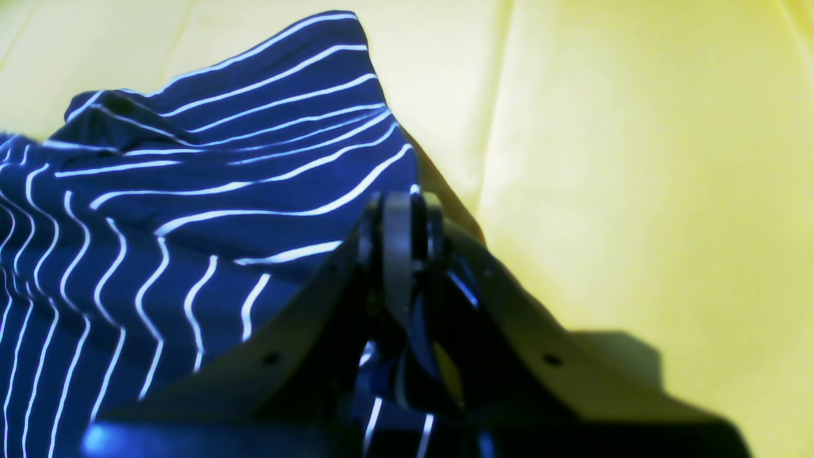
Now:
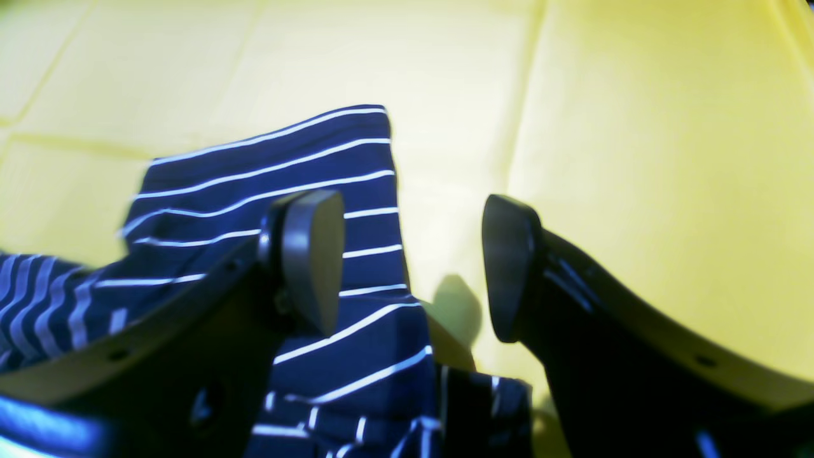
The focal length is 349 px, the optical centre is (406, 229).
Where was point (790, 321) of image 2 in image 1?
[780, 301]
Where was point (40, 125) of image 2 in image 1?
out of view
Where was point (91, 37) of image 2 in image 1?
[12, 42]
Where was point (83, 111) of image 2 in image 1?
[4, 122]
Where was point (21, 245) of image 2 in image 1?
out of view
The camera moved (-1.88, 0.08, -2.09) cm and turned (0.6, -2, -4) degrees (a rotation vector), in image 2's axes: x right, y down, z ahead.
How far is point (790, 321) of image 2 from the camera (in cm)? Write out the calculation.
Match in image 1: (780, 301)
Lens distortion: too large to triangulate
Depth by eye: about 18.1 cm
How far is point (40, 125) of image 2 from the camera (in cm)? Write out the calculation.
Match in image 1: out of view, so can't triangulate
Depth by eye: about 30.2 cm
